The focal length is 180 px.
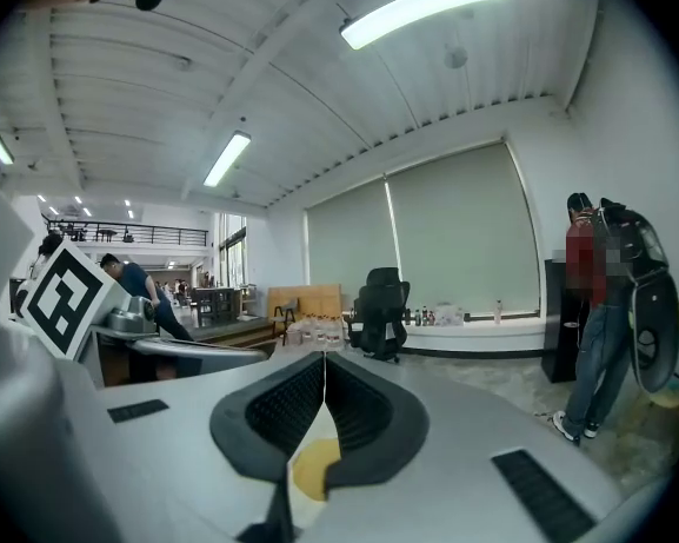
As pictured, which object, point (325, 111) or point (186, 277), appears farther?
point (186, 277)

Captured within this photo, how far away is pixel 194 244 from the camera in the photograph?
5.927 m

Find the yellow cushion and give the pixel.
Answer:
(311, 465)

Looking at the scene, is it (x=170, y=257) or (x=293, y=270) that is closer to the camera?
(x=293, y=270)

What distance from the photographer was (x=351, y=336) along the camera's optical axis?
189.9 cm

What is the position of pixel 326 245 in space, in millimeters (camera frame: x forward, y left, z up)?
(3326, 244, 492)

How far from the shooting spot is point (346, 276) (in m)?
3.070

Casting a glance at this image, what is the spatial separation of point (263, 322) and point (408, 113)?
14.850 feet

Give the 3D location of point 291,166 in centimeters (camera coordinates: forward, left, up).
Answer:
(262.6, 78.8, 175.8)

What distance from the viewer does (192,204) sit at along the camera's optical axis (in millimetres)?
2684

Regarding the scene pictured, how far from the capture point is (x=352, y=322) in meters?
1.883

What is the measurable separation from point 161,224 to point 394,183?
834.6 centimetres

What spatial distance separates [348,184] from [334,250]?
1.186 metres

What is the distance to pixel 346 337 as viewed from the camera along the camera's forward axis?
9.264ft

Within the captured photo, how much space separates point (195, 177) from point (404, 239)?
11.398 ft

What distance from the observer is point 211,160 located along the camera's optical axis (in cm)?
199.0

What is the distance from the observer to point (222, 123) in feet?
4.655

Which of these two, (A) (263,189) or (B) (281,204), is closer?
(A) (263,189)
